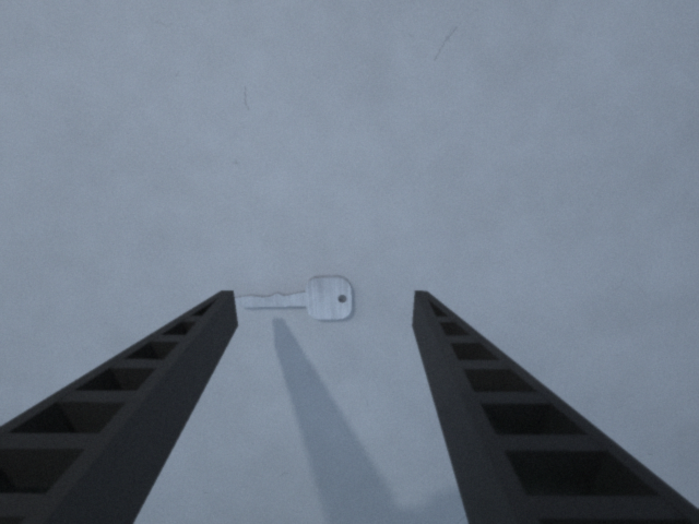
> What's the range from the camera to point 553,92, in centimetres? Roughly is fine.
Around 12 cm.
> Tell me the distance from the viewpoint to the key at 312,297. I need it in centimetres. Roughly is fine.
It's about 15 cm away.
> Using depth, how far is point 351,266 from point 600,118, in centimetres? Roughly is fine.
Around 11 cm, point to point.
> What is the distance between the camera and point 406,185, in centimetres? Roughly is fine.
It's roughly 14 cm from the lens.
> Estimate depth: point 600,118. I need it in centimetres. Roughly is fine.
I'd say 13 cm.
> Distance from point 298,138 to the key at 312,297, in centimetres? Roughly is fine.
7 cm or so.
